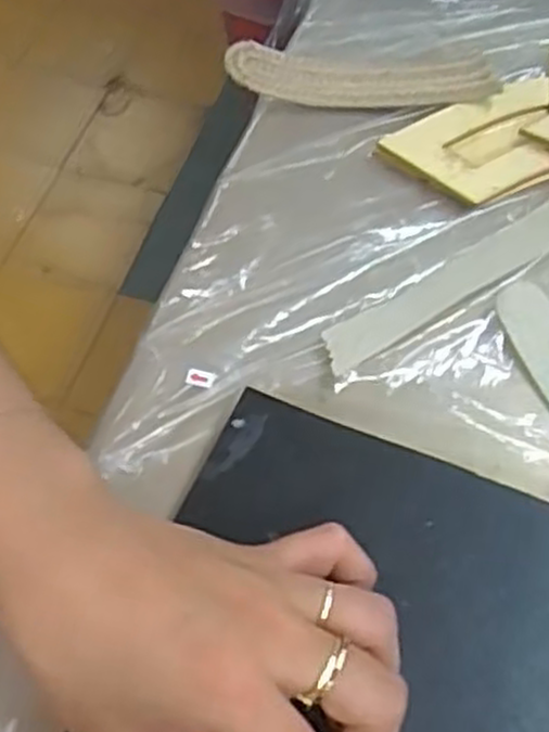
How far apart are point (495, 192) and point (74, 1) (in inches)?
54.53

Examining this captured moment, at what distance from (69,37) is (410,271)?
143.8 cm

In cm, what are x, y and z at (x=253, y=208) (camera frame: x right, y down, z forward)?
(-1.1, -8.0, 42.9)

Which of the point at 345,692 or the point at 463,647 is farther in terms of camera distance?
the point at 463,647

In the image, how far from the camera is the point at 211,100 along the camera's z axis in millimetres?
1488

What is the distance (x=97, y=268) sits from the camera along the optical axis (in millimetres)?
1353

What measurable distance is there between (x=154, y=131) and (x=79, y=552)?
1.344 meters

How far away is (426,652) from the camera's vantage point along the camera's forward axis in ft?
0.984

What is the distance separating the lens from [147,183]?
140.5 centimetres

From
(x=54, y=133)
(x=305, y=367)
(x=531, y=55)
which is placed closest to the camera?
(x=305, y=367)

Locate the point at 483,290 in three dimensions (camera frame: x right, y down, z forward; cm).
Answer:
(9.4, -3.5, 38.4)

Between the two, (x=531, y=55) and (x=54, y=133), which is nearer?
(x=531, y=55)

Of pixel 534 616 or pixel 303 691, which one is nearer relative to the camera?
pixel 303 691

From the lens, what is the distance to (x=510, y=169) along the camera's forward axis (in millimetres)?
419

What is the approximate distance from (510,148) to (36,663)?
321mm

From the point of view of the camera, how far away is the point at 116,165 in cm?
144.6

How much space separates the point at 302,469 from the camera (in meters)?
0.338

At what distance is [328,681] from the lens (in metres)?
0.253

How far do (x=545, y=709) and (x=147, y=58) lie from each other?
4.758ft

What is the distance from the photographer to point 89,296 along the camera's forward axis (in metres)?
1.347

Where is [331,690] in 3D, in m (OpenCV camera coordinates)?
(0.016, 0.092, 0.252)

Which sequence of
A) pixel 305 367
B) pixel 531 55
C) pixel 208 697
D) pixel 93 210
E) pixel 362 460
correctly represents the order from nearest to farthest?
1. pixel 208 697
2. pixel 362 460
3. pixel 305 367
4. pixel 531 55
5. pixel 93 210

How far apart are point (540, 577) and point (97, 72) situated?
60.50 inches
